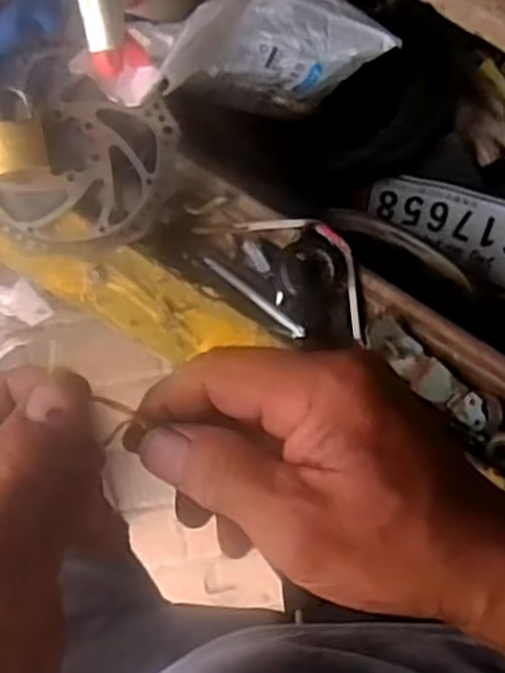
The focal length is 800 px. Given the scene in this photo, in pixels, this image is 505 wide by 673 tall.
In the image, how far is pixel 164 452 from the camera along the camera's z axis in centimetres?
27.2

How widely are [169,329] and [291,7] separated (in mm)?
265

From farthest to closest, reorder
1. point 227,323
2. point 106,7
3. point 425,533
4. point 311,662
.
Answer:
point 227,323 > point 106,7 > point 311,662 > point 425,533

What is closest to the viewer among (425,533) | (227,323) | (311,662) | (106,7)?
(425,533)

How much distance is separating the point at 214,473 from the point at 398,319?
361 mm

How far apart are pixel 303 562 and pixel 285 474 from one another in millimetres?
29

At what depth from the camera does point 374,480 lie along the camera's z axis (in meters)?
0.24

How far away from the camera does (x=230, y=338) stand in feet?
1.83

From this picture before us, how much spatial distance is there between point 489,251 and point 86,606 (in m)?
0.47

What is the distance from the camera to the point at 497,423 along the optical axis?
591 mm

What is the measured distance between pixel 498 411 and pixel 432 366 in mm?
60

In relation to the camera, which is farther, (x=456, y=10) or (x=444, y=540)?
(x=456, y=10)

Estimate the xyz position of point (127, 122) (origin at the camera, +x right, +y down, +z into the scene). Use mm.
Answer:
(-86, -146, 561)

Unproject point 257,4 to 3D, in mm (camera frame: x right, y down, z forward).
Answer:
(3, -246, 620)

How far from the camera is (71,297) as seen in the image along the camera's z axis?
556 mm

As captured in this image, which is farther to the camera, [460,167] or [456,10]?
[460,167]

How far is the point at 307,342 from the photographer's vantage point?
57.2 centimetres

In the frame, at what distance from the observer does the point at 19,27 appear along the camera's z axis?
543mm

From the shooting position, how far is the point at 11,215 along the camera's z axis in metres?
0.54

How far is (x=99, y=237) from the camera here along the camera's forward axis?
1.795 ft

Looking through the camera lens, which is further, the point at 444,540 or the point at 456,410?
the point at 456,410

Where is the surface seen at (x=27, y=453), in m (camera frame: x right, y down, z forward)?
(-0.072, 0.037, 0.251)

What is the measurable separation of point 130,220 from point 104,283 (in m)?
0.05
